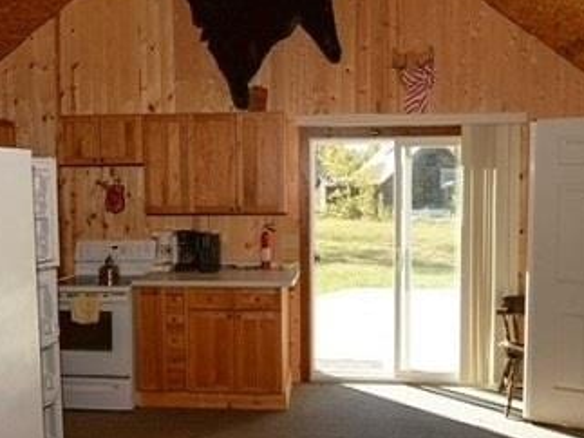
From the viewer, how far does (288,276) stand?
15.7 feet

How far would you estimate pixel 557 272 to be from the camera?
430cm

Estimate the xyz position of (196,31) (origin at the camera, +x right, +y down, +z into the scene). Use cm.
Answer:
(-78, -153, 516)

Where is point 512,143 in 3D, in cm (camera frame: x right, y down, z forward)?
(177, -60, 501)

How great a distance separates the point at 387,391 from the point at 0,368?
330 cm

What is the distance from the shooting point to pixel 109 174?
17.3ft

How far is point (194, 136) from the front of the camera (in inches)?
195

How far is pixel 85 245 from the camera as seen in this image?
5295mm

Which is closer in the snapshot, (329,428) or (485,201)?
(329,428)

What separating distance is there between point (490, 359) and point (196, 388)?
2390mm

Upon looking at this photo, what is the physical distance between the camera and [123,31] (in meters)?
5.21

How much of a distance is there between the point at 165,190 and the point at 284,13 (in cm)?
170

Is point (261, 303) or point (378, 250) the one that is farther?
point (378, 250)

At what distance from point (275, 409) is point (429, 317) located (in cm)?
162

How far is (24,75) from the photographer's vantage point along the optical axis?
528 centimetres

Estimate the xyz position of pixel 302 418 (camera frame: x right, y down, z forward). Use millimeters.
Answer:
(80, 1408, 4461)

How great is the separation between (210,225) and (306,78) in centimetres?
144

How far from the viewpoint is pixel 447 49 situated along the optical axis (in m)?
4.98

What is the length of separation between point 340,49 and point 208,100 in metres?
1.15

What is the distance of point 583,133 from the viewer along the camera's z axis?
13.7 ft
